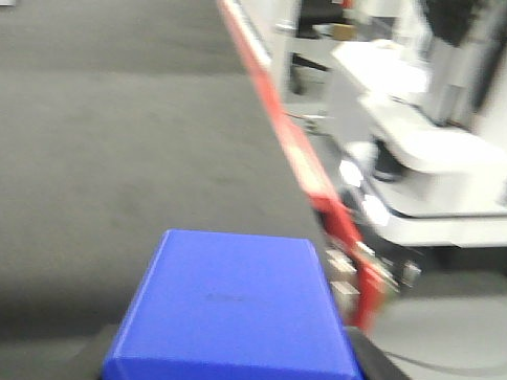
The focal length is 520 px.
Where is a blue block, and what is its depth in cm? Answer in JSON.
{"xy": [232, 376], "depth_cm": 8.7}
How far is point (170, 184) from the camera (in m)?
0.662
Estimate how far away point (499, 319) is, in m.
1.727
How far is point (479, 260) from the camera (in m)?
1.940
